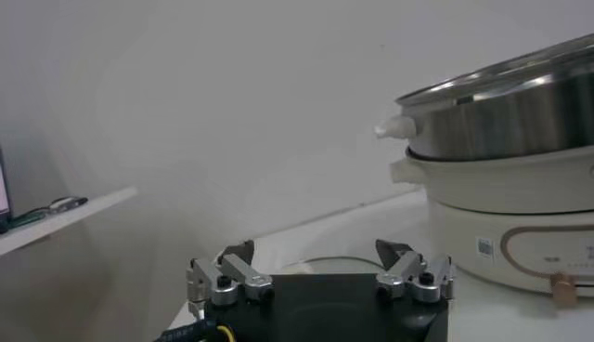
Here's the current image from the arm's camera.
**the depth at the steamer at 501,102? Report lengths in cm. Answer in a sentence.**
The distance between the lens and the steamer at 501,102 is 25.1 cm.

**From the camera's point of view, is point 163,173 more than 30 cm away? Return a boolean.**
True

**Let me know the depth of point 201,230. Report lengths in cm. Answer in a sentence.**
From the lens, point 201,230 is about 73.4 cm away.

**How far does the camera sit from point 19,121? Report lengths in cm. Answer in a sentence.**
Seen from the camera, point 19,121 lies at a depth of 69.7 cm.

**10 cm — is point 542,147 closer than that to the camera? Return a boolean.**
False

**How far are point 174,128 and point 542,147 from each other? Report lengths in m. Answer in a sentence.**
Point 174,128 and point 542,147 are 0.658 m apart.

